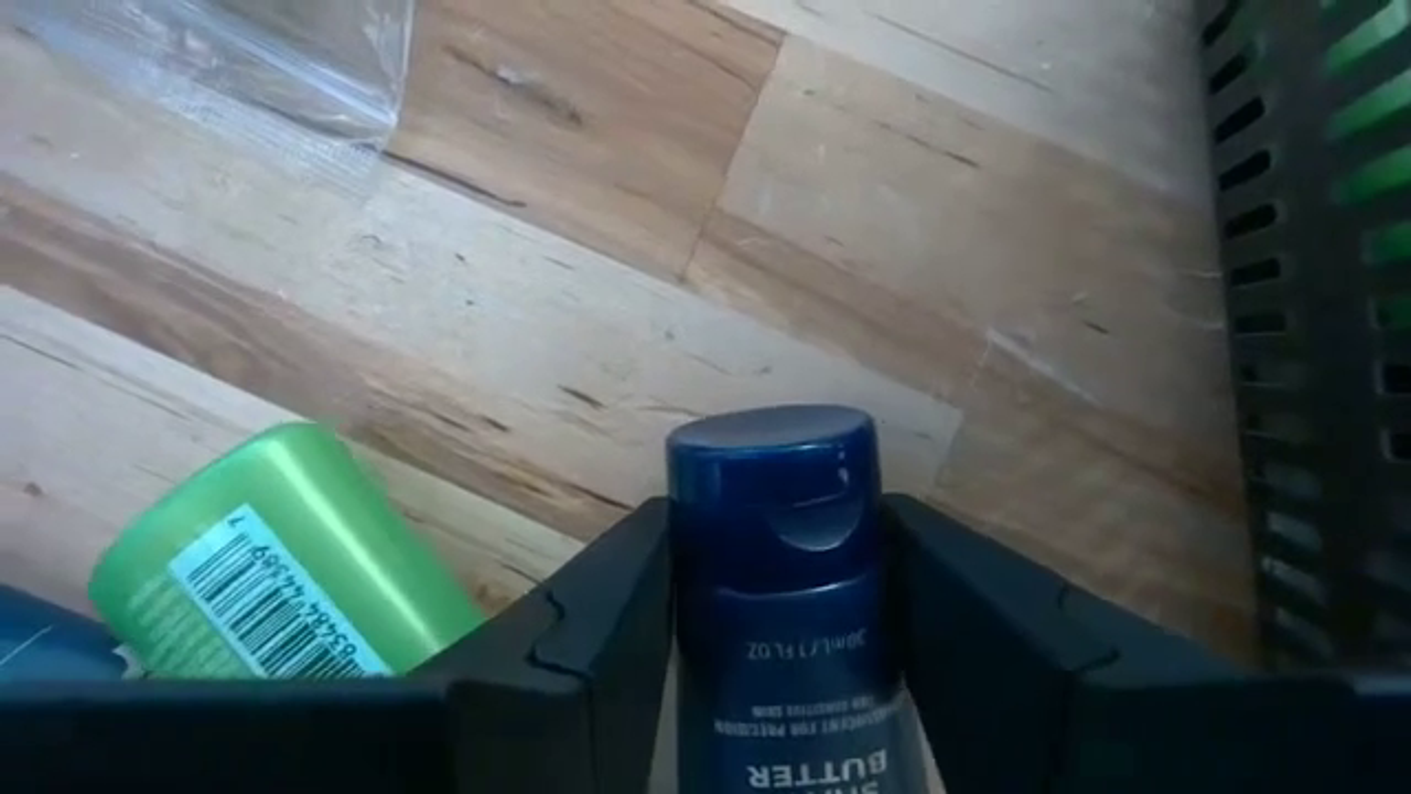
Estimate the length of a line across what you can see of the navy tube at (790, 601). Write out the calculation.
Actual size ≈ 2.7 cm
Opposite edges: (675, 605), (887, 598)
Apparent size = √((887 - 675)² + (605 - 598)²) = 212 px
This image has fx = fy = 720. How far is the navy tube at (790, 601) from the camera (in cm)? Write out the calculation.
Distance = focal length × actual size / apparent size = 720 × 2.7 / 212 = 9.2 cm
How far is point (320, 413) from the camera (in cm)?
11.7
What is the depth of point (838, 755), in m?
0.085
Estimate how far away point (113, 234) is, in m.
0.118
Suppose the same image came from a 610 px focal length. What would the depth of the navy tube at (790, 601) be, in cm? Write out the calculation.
Distance = focal length × actual size / apparent size = 610 × 2.7 / 212 = 7.8 cm
